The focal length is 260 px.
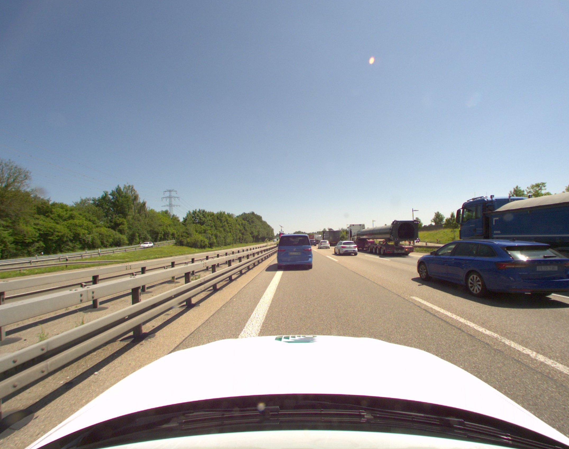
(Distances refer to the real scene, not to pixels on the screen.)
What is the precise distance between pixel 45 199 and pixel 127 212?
81.2ft

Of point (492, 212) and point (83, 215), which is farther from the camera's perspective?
point (83, 215)

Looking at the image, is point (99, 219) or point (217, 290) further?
point (99, 219)

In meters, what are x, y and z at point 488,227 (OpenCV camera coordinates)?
(8.68, 0.15, 10.58)

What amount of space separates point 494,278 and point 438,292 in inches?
55.5

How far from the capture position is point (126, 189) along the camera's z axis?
8101 centimetres

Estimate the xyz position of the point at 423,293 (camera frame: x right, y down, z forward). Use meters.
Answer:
(3.85, 1.87, 6.84)

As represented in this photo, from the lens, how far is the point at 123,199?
69.9 meters

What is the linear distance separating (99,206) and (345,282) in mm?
76366

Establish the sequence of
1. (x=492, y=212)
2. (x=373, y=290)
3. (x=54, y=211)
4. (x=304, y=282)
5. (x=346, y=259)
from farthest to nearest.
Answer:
1. (x=54, y=211)
2. (x=346, y=259)
3. (x=492, y=212)
4. (x=304, y=282)
5. (x=373, y=290)

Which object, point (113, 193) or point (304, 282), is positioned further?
point (113, 193)

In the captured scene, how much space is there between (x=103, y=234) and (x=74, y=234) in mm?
10244

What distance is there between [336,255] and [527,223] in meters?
16.7

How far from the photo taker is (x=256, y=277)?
1080 centimetres

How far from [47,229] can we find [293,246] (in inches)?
1916

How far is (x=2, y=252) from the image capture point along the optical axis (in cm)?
3600

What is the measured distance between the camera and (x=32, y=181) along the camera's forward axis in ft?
137

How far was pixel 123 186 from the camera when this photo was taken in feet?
269

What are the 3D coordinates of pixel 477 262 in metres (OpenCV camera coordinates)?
(4.92, 0.95, 6.30)

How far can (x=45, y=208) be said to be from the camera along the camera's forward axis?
46.5 meters

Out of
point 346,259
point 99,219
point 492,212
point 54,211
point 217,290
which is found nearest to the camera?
point 217,290

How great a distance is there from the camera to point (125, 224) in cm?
6870

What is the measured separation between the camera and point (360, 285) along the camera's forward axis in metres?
8.13
